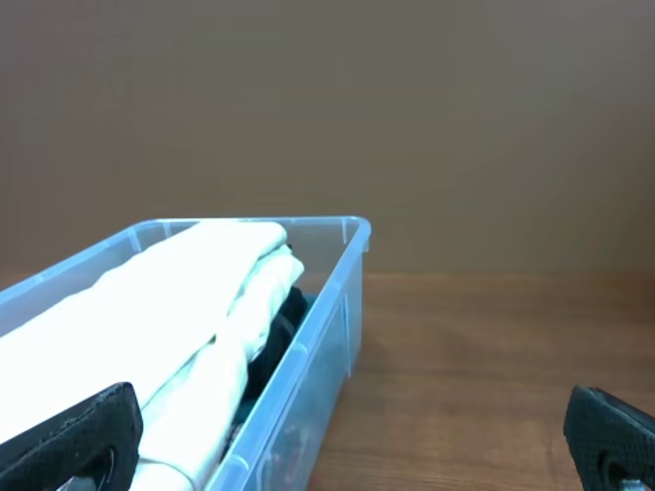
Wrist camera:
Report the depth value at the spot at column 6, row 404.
About 0.233m
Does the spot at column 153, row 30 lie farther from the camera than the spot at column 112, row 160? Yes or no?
No
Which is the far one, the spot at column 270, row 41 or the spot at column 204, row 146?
The spot at column 204, row 146
